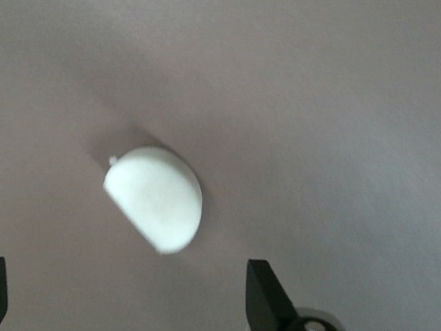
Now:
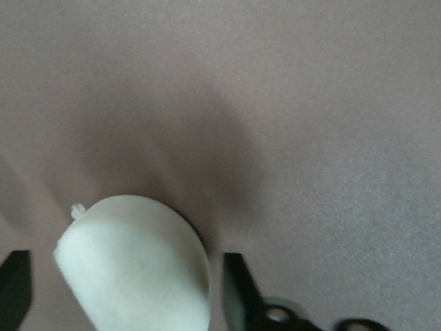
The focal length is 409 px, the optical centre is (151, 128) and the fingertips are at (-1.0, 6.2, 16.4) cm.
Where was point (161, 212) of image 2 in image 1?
[168, 152]
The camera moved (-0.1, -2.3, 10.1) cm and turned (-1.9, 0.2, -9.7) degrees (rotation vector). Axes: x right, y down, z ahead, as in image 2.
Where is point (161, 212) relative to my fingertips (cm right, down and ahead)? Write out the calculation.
In image 1: (168, 152)
Lens distortion: small
Without the rotation = (168, 152) rotated by (1.9, -0.2, 9.7) degrees = (163, 141)
Parallax in y = 141 - 212 = -71 px
Pixels from centre = 141 - 128 = 13 px
Depth = (focal length · move down - pixels from centre · move ahead) / parallax = (409 · (-2.3) - 13 · 10.1) / (-71) = (-940.7 - 131.3) / (-71) = -1072 / (-71) = 15.1 cm
Right of the camera = (x - centre x) · depth / focal length = (161 - 151) · 15.1 / 409 = 0.4 cm
Down from the camera = (y - centre y) · depth / focal length = (212 - 128) · 15.1 / 409 = 3.1 cm
Offset = (right, down, depth) - fingertips = (0.4, 3.1, 15.1) - (-1.0, 6.2, 16.4) = (1.4, -3.1, -1.3) cm
Would the fingertips close on that exact spot? no
